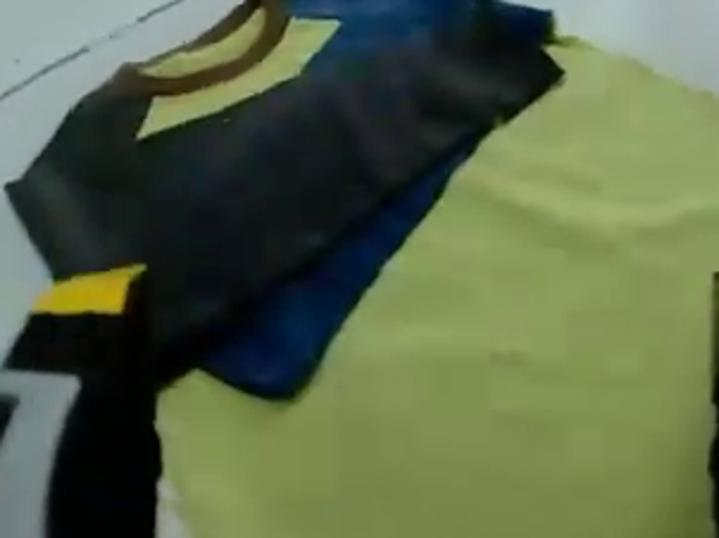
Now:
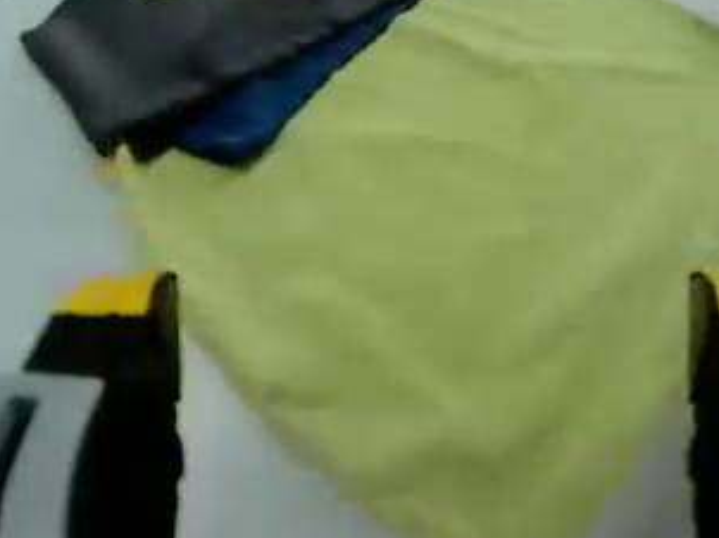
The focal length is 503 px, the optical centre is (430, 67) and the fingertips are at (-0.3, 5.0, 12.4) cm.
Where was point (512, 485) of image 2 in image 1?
out of view
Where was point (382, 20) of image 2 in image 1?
[436, 181]
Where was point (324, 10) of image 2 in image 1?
[363, 170]
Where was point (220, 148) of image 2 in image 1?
[252, 385]
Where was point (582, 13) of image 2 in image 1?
[661, 142]
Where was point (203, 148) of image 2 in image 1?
[233, 380]
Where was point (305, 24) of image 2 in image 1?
[342, 195]
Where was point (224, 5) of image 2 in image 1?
[240, 161]
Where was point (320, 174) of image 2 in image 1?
[376, 414]
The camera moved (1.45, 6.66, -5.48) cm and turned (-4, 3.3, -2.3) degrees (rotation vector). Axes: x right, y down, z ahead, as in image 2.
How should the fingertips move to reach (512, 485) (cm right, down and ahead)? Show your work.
Match in image 1: out of view, so can't triangulate
Estimated depth: about 12.1 cm
Right of the camera: about 2.7 cm
Down from the camera: about 13.8 cm
From the fingertips = (right, down, depth) - fingertips = (2.7, 13.8, 12.1) - (-0.3, 5.0, 12.4) = (3.0, 8.8, -0.3) cm
Is that point where the fingertips would close? no
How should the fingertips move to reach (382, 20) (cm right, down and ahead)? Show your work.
Match in image 1: (436, 181)
Lens distortion: small
Corrected for the turn = (436, 181) rotated by (4, -3.3, 2.3) degrees = (403, 144)
Disparity in y = 144 - 20 = 124 px
Pixels from centre = 144 - 67 = 77 px
Depth = (focal length * move down - pixels from centre * move ahead) / disparity = (503 * 6.66 - 77 * (-5.48)) / 124 = (3349.98 - (-421.96)) / 124 = 3771.94 / 124 = 30.4 cm
Right of the camera = (x - centre x) * depth / focal length = (382 - 430) * 30.4 / 503 = -2.9 cm
Down from the camera = (y - centre y) * depth / focal length = (20 - 67) * 30.4 / 503 = -2.8 cm
From the fingertips = (right, down, depth) - fingertips = (-2.9, -2.8, 30.4) - (-0.3, 5.0, 12.4) = (-2.6, -7.8, 18.0) cm
Is that point where the fingertips would close? no
